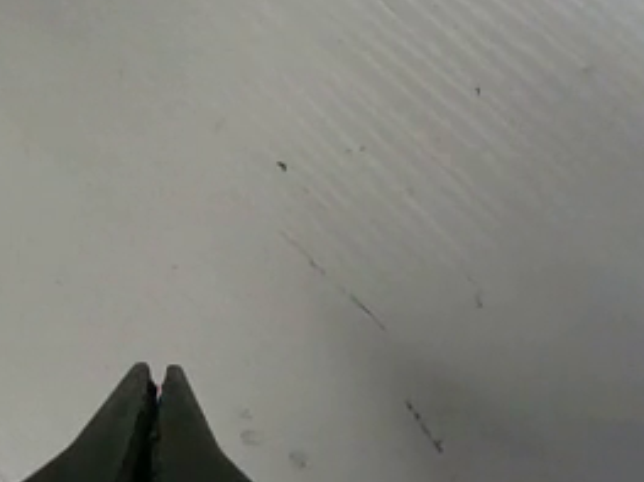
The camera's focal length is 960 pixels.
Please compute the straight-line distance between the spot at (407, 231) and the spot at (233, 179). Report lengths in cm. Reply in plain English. The distance from the spot at (407, 231) to the spot at (233, 179) is 5.0 centimeters.
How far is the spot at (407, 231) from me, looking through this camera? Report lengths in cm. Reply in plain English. Measured from the camera, the spot at (407, 231) is 24.7 centimeters away.
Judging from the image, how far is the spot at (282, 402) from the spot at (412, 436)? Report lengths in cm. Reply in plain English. A straight line from the spot at (282, 402) to the spot at (412, 436) would be 3.8 centimeters long.
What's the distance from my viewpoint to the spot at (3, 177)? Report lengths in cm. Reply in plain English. From the lens, the spot at (3, 177) is about 29.1 centimeters away.
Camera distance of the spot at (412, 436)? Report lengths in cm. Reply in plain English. The distance between the camera and the spot at (412, 436) comes out to 26.0 centimeters.
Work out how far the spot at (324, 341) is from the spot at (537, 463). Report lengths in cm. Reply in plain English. Between the spot at (324, 341) and the spot at (537, 463), the distance is 6.3 centimeters.
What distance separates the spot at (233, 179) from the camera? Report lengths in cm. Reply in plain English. From where the picture was taken, the spot at (233, 179) is about 26.1 centimeters away.
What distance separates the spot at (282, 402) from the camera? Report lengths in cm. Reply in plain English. The depth of the spot at (282, 402) is 27.3 centimeters.
